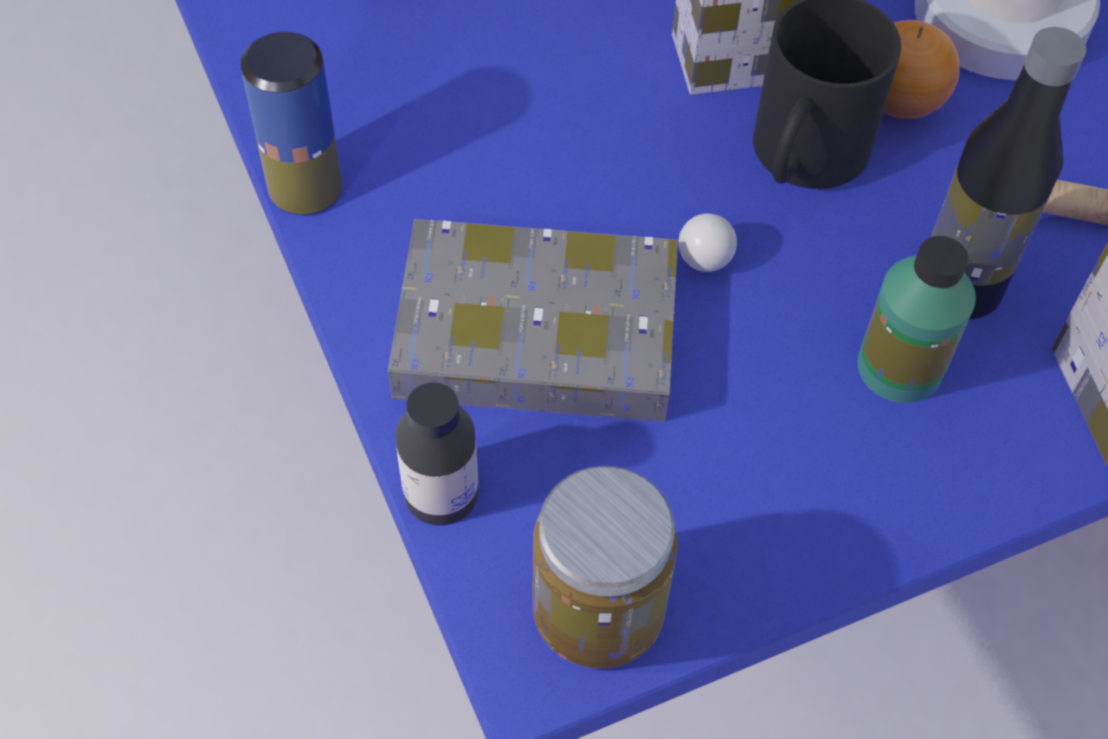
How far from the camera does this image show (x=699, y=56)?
3.646 ft

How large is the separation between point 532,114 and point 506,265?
169mm

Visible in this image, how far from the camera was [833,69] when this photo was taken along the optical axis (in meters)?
1.111

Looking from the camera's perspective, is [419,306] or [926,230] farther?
[926,230]

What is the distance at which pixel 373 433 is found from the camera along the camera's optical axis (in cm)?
98.3

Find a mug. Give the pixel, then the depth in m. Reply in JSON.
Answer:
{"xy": [819, 111], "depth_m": 1.030}

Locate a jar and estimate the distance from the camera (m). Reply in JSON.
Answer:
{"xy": [602, 566], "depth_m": 0.808}

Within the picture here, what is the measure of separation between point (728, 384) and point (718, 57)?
263mm

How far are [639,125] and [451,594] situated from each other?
0.399 metres

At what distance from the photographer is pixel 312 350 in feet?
5.855

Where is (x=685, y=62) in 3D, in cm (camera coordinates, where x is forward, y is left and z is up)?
(114.6, -9.9, 23.2)

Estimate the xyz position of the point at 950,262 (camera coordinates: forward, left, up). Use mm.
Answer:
(910, -237, 64)

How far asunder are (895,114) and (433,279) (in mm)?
370

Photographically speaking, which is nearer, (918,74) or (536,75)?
(918,74)

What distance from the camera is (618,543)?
0.816 metres

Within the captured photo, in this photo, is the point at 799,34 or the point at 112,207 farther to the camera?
the point at 112,207

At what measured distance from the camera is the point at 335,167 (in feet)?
3.469

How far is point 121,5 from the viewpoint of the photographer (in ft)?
6.831

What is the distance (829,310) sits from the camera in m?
1.041
